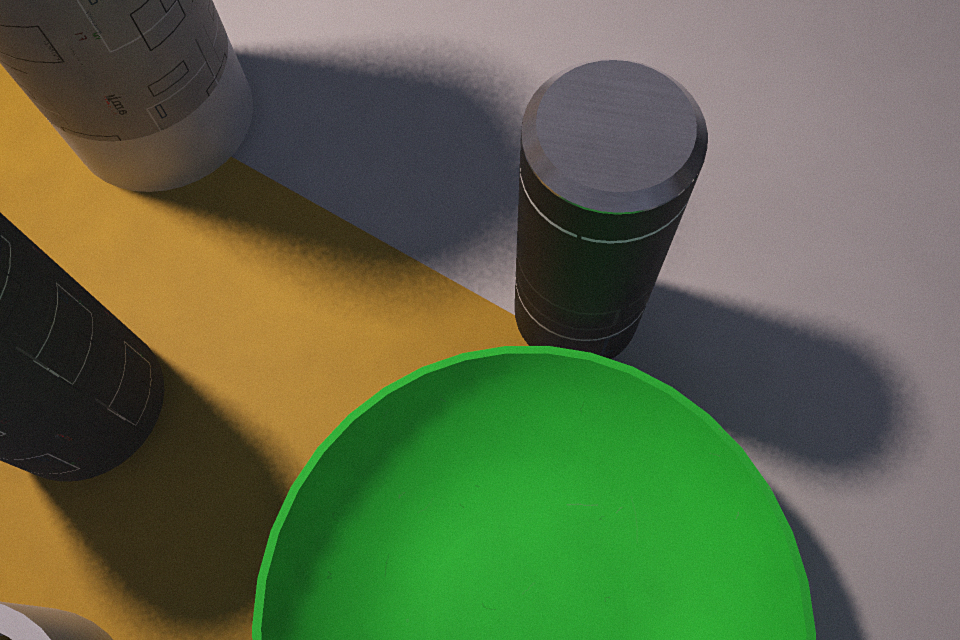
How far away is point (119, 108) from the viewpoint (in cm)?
32.6

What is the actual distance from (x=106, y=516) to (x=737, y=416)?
25.7cm

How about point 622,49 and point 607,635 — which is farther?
point 622,49

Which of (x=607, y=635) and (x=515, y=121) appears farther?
(x=515, y=121)

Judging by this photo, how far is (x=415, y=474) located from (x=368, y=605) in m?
0.050

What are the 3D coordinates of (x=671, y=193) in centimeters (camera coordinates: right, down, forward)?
(5.2, -3.5, 22.2)

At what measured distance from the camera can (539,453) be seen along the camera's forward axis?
31.7 cm

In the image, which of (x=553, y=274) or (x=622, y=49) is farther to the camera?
(x=622, y=49)

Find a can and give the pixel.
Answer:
(600, 200)

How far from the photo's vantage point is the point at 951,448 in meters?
0.325

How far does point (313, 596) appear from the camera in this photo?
0.935 feet

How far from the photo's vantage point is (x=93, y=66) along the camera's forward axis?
30.3 cm

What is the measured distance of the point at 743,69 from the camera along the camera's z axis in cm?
40.2

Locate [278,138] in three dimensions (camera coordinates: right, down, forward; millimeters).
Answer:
(-98, -88, 392)

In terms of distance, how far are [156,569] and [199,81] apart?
0.654ft

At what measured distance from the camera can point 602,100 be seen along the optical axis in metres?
0.231

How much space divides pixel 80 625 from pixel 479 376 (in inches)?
6.66

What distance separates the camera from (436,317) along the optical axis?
0.352 metres
